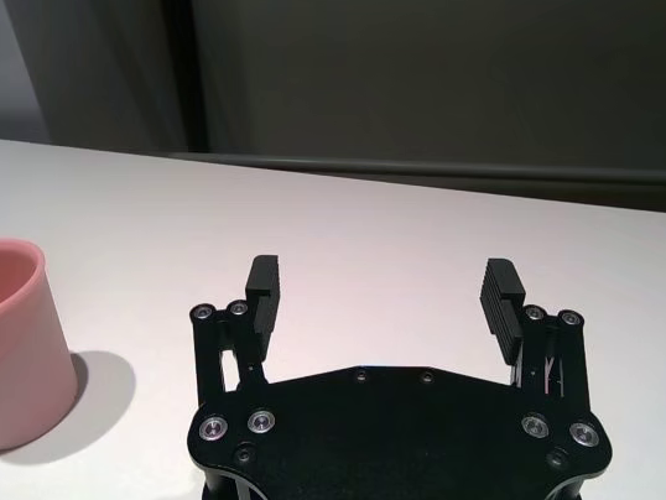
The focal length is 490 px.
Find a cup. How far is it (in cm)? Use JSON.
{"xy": [12, 371], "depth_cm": 21.3}
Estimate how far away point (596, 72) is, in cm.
83.6
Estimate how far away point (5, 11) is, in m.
0.533
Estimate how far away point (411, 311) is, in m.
0.318
